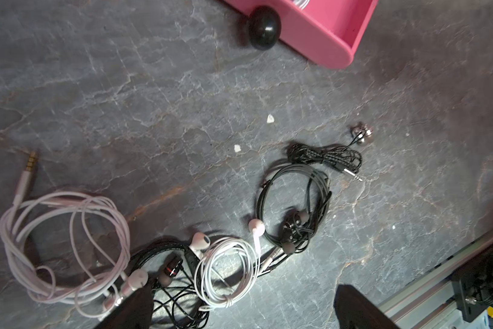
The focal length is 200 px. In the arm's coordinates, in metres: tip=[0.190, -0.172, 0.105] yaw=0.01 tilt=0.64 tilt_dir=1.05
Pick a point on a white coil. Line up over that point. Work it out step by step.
White coil: pixel (226, 270)
Spot straight below the gripper: (212, 254)
Error right in the picture ≈ 0.019 m
Error up in the picture ≈ -0.022 m
Picture right, in the arm's axes = (cos(yaw), sin(yaw)) = (cos(0.01), sin(0.01)) = (1.000, 0.010)
Picture up, in the arm's axes = (-sin(yaw), cos(yaw)) = (-0.010, 1.000)
Move = error right * picture right + error up * picture up = 0.019 * (1.000, 0.010) + (-0.022) * (-0.010, 1.000) = (0.019, -0.022) m
Goal = tip + move = (0.190, -0.172) + (0.019, -0.022) = (0.209, -0.194) m
Distance to move = sqrt(0.019^2 + (-0.022)^2) = 0.029 m
Lined up to begin with (within 0.02 m)? 0.029 >= 0.02, so no
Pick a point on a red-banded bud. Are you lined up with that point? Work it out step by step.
Red-banded bud: pixel (173, 267)
Spot straight below the gripper: (212, 254)
Error right in the picture ≈ -0.029 m
Error up in the picture ≈ -0.011 m
Picture right, in the arm's axes = (cos(yaw), sin(yaw)) = (cos(0.01), sin(0.01)) = (1.000, 0.010)
Picture up, in the arm's axes = (-sin(yaw), cos(yaw)) = (-0.010, 1.000)
Move = error right * picture right + error up * picture up = -0.029 * (1.000, 0.010) + (-0.011) * (-0.010, 1.000) = (-0.029, -0.011) m
Goal = tip + move = (0.190, -0.172) + (-0.029, -0.011) = (0.161, -0.183) m
Distance to move = sqrt((-0.029)^2 + (-0.011)^2) = 0.031 m
Lined up (within 0.02 m)? 0.031 >= 0.02, so no
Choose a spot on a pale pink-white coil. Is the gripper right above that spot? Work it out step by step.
Pale pink-white coil: pixel (63, 249)
Spot straight below the gripper: (212, 254)
Error right in the picture ≈ -0.106 m
Error up in the picture ≈ 0.008 m
Picture right, in the arm's axes = (cos(yaw), sin(yaw)) = (cos(0.01), sin(0.01)) = (1.000, 0.010)
Picture up, in the arm's axes = (-sin(yaw), cos(yaw)) = (-0.010, 1.000)
Move = error right * picture right + error up * picture up = -0.106 * (1.000, 0.010) + 0.008 * (-0.010, 1.000) = (-0.106, 0.007) m
Goal = tip + move = (0.190, -0.172) + (-0.106, 0.007) = (0.084, -0.165) m
Distance to move = sqrt((-0.106)^2 + 0.007^2) = 0.106 m
Lined up (within 0.02 m)? 0.106 >= 0.02, so no
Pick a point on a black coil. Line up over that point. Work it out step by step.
Black coil: pixel (294, 205)
Spot straight below the gripper: (212, 254)
Error right in the picture ≈ 0.093 m
Error up in the picture ≈ 0.034 m
Picture right, in the arm's axes = (cos(yaw), sin(yaw)) = (cos(0.01), sin(0.01)) = (1.000, 0.010)
Picture up, in the arm's axes = (-sin(yaw), cos(yaw)) = (-0.010, 1.000)
Move = error right * picture right + error up * picture up = 0.093 * (1.000, 0.010) + 0.034 * (-0.010, 1.000) = (0.093, 0.035) m
Goal = tip + move = (0.190, -0.172) + (0.093, 0.035) = (0.283, -0.137) m
Distance to move = sqrt(0.093^2 + 0.035^2) = 0.099 m
Lined up to begin with (within 0.02 m)? 0.099 >= 0.02, so no
